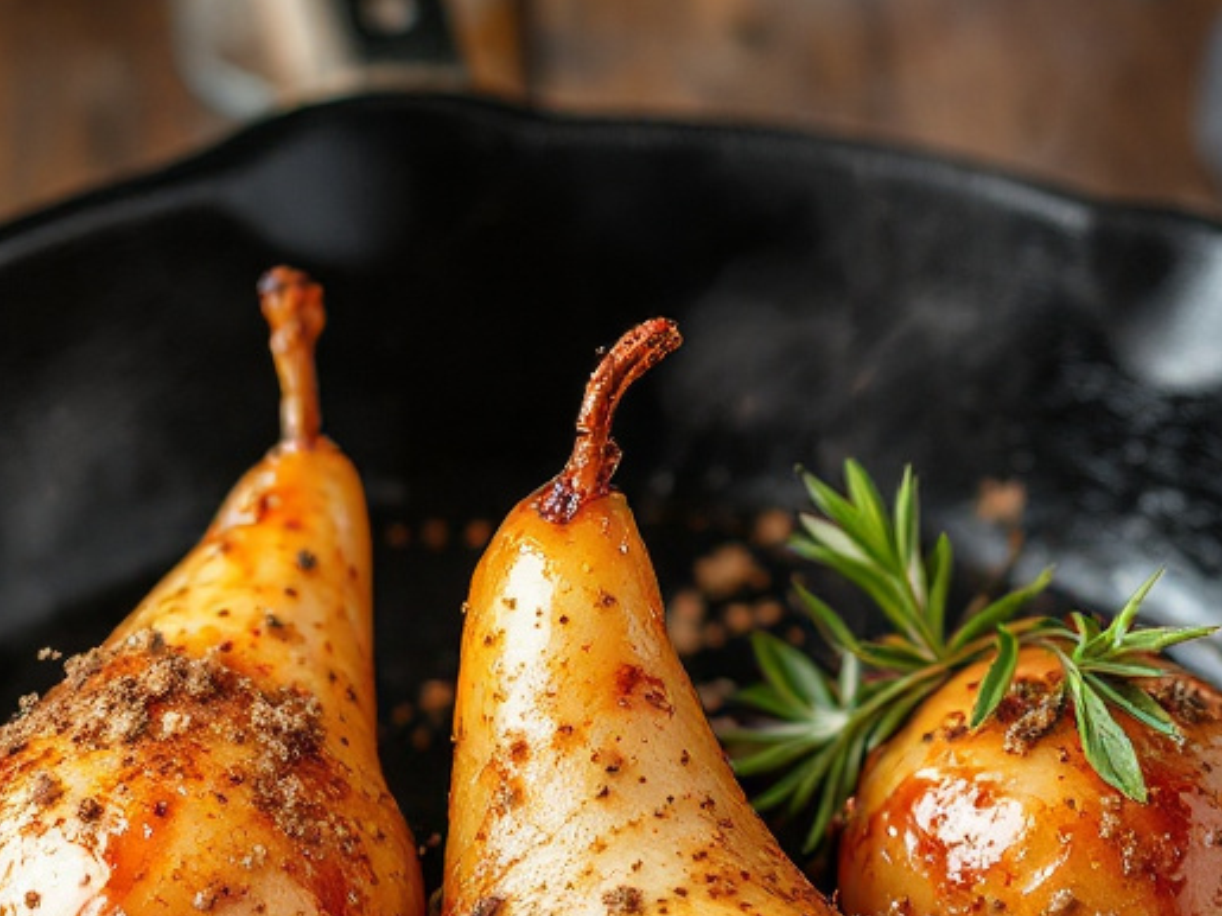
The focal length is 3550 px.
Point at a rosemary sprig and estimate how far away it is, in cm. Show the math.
Location: (924, 660)
Opposite edges: (743, 689), (1208, 632)
Apparent size = √((1208 - 743)² + (689 - 632)²) = 468 px
Real size ≈ 6.0 cm
Depth = focal length × real size / apparent size = 3550 × 6.0 / 468 = 45.5 cm
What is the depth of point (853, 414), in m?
0.526
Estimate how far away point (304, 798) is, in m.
0.413
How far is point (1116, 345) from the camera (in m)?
0.512
